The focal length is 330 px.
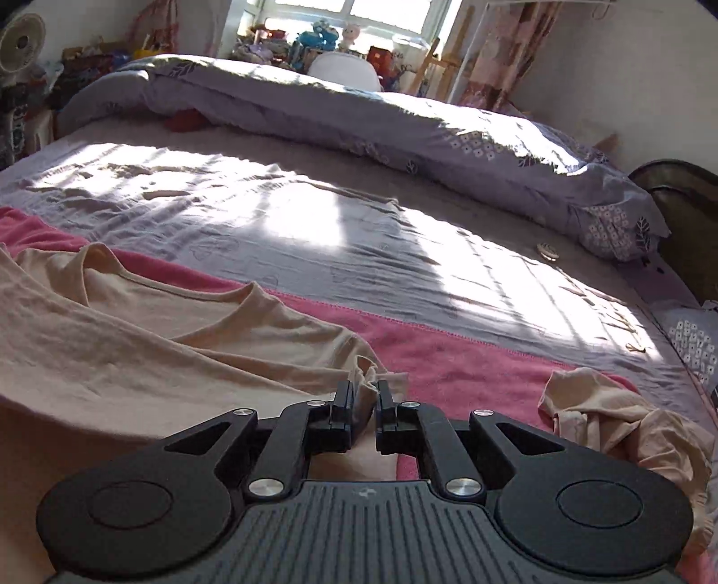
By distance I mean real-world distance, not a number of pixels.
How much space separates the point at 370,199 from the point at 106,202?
0.426 metres

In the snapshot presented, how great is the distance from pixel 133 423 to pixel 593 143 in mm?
1848

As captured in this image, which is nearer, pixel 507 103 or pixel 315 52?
pixel 507 103

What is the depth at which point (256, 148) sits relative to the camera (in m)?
0.615

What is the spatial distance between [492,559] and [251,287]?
277 millimetres

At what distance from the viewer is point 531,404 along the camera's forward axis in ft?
0.975

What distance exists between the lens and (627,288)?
27.93 inches

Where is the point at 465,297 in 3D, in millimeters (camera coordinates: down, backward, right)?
(-17, -416, 126)

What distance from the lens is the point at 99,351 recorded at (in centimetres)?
17.1

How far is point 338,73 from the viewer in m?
1.209

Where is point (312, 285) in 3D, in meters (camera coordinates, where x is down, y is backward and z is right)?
(-0.024, -0.338, -0.055)

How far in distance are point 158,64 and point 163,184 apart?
54.2 centimetres

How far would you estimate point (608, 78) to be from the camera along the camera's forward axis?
113.2 centimetres

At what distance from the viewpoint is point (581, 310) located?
1.660 ft

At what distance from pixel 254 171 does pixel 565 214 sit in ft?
2.534

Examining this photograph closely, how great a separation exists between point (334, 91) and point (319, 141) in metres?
0.126

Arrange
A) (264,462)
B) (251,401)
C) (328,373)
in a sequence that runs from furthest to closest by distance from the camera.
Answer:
(328,373) > (251,401) > (264,462)

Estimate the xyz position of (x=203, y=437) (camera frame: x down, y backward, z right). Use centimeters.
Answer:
(3.3, -7.5, -4.2)

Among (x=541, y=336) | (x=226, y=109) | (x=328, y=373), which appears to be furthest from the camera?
(x=226, y=109)

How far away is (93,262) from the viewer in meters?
0.231

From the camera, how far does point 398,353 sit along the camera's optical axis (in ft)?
0.986

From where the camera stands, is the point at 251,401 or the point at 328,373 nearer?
the point at 251,401

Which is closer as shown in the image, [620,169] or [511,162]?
[511,162]
